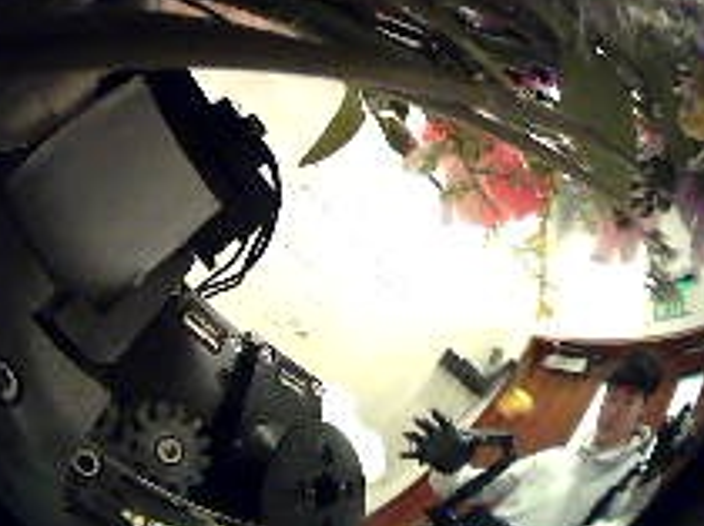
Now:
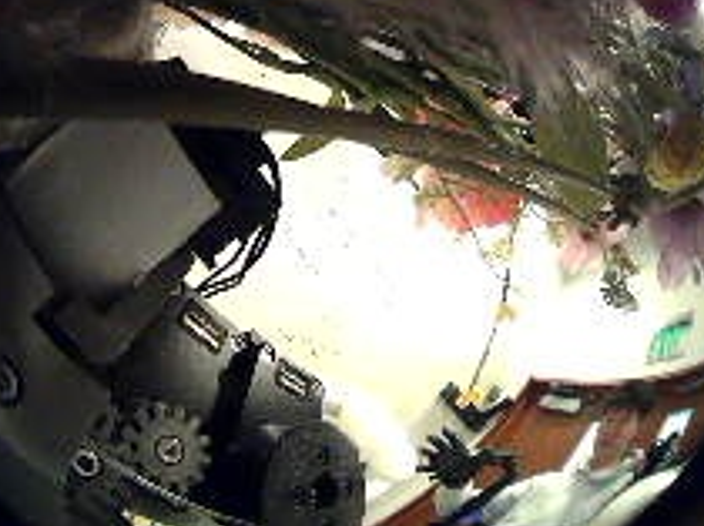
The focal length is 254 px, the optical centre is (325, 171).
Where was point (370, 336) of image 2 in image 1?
[359, 311]
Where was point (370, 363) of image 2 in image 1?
[363, 338]
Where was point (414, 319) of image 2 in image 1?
[403, 289]
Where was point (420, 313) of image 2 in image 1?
[409, 281]
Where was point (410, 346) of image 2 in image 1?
[402, 317]
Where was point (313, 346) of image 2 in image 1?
[302, 328]
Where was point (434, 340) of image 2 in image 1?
[426, 307]
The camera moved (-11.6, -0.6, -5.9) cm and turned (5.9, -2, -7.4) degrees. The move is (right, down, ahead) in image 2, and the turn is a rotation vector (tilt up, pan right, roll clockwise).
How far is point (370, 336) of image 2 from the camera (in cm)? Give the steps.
Match in image 1: (359, 311)
Lens distortion: too large to triangulate
Depth by eye ≈ 111.5 cm
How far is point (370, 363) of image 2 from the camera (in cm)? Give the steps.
Match in image 1: (363, 338)
Lens distortion: too large to triangulate
Depth by eye ≈ 105.4 cm
